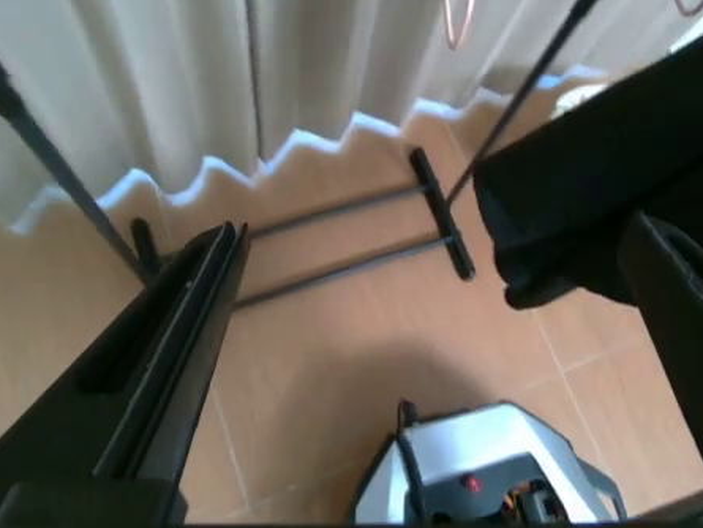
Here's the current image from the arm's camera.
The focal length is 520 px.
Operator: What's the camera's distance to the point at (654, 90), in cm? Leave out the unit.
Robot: 39.6
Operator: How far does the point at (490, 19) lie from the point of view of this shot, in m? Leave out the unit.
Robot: 1.206
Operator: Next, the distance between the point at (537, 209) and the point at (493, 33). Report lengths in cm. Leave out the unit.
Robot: 92.2
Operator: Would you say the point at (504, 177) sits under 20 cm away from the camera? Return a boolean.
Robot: false
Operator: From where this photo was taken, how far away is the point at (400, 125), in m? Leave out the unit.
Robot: 1.495
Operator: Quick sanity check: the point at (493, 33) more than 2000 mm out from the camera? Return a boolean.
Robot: false
